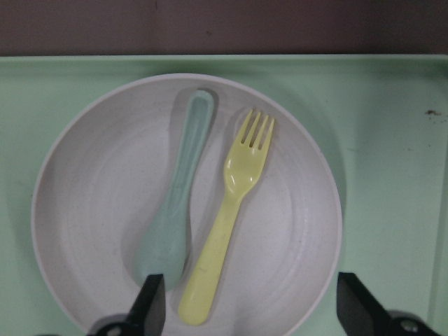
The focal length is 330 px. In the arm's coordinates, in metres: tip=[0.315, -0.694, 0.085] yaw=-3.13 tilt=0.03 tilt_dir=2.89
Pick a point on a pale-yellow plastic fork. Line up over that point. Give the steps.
Pale-yellow plastic fork: pixel (248, 153)
Where the gripper would land: (240, 237)
Error right in the image ≈ 0.006 m
Error up in the image ≈ 0.061 m
Image right, in the arm's axes = (cos(yaw), sin(yaw)) = (cos(-3.13), sin(-3.13)) = (-1.000, -0.012)
Image up, in the arm's axes = (-sin(yaw), cos(yaw)) = (0.012, -1.000)
Move = error right * image right + error up * image up = 0.006 * (-1.000, -0.012) + 0.061 * (0.012, -1.000) = (-0.005, -0.061) m
Target = tip + move = (0.315, -0.694) + (-0.005, -0.061) = (0.310, -0.755) m
Distance to move = sqrt((-0.005)^2 + (-0.061)^2) = 0.061 m
Lined up before the move (within 0.02 m)? 0.061 >= 0.02, so no
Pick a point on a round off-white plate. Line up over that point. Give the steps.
Round off-white plate: pixel (103, 181)
Where the gripper would land: (240, 237)
Error right in the image ≈ -0.093 m
Error up in the image ≈ 0.044 m
Image right, in the arm's axes = (cos(yaw), sin(yaw)) = (cos(-3.13), sin(-3.13)) = (-1.000, -0.012)
Image up, in the arm's axes = (-sin(yaw), cos(yaw)) = (0.012, -1.000)
Move = error right * image right + error up * image up = -0.093 * (-1.000, -0.012) + 0.044 * (0.012, -1.000) = (0.094, -0.043) m
Target = tip + move = (0.315, -0.694) + (0.094, -0.043) = (0.409, -0.737) m
Distance to move = sqrt(0.094^2 + (-0.043)^2) = 0.103 m
Lined up before the move (within 0.02 m)? 0.103 >= 0.02, so no
